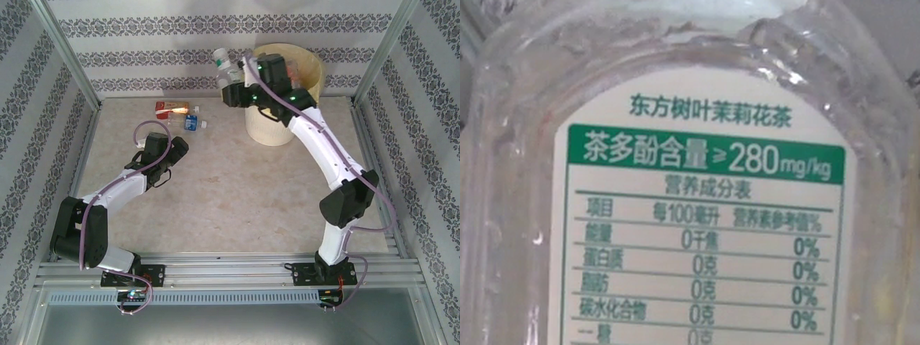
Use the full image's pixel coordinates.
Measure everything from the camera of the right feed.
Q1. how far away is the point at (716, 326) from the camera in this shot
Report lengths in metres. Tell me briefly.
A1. From the viewpoint of this photo, the point at (716, 326) is 0.060m away.

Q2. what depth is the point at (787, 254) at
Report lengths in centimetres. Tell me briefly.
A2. The distance from the camera to the point at (787, 254) is 6.1cm.

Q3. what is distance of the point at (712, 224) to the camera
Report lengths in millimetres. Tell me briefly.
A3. The camera sees the point at (712, 224) at a depth of 61mm.

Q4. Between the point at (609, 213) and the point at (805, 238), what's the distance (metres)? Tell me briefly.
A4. The segment joining the point at (609, 213) and the point at (805, 238) has a length of 0.022m.

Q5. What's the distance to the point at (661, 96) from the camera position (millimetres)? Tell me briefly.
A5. The point at (661, 96) has a depth from the camera of 64mm.

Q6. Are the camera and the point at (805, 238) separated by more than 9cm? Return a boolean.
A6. false

